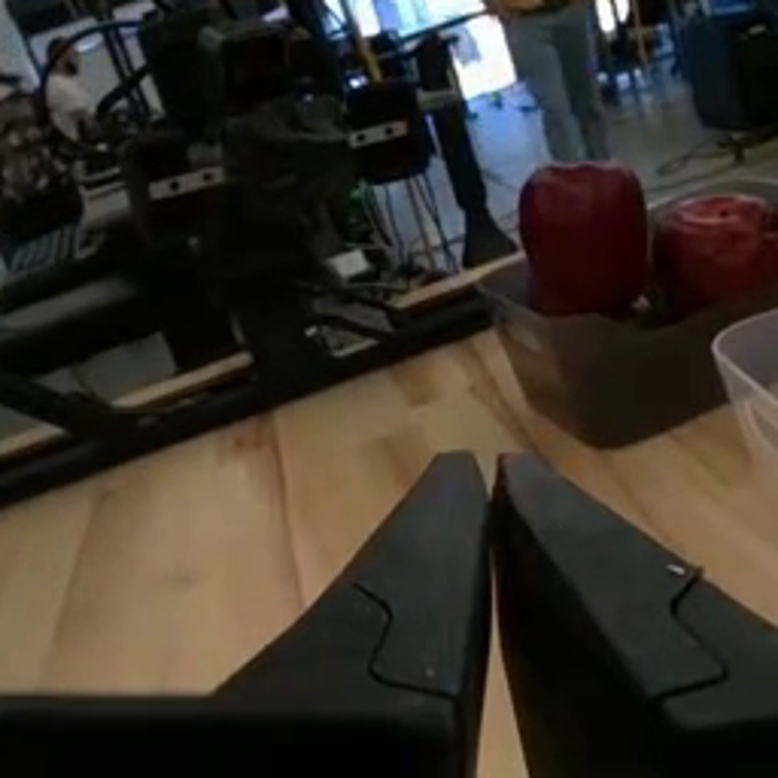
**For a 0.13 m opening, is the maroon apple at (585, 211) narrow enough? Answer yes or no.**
yes

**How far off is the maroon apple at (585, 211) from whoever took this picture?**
0.523 m

